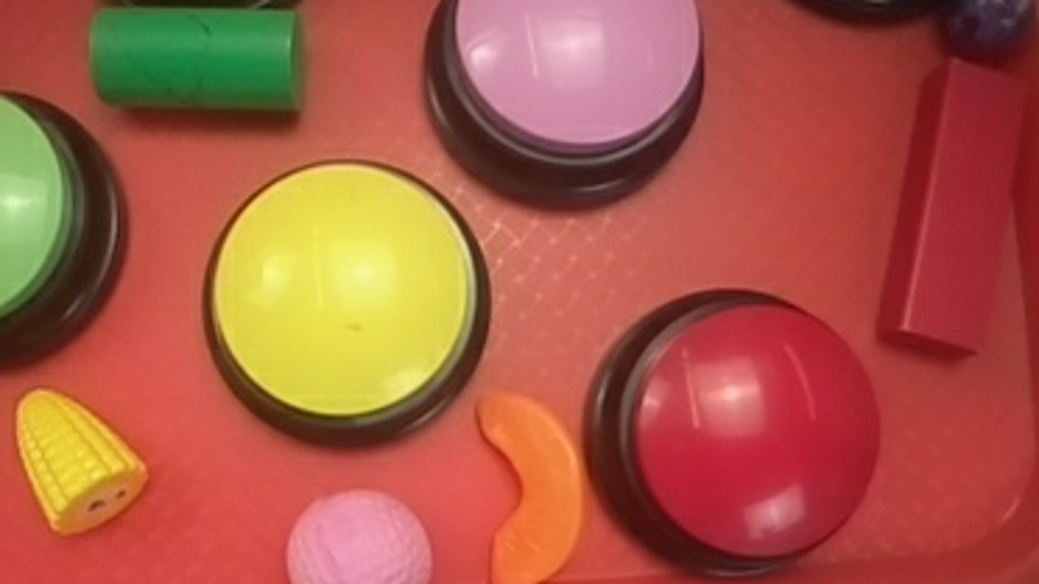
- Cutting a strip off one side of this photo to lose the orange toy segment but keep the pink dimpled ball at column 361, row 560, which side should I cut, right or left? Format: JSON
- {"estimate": "right"}
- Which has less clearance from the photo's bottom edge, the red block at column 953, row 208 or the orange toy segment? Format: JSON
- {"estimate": "the orange toy segment"}
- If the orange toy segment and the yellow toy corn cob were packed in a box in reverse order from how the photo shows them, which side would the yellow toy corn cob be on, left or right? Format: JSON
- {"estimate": "right"}
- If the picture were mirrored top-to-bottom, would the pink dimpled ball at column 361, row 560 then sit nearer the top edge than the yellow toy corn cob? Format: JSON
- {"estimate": "yes"}
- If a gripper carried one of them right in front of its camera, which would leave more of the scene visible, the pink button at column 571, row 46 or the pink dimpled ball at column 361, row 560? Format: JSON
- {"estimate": "the pink dimpled ball"}
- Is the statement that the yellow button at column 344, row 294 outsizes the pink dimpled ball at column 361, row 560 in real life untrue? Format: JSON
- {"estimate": "no"}
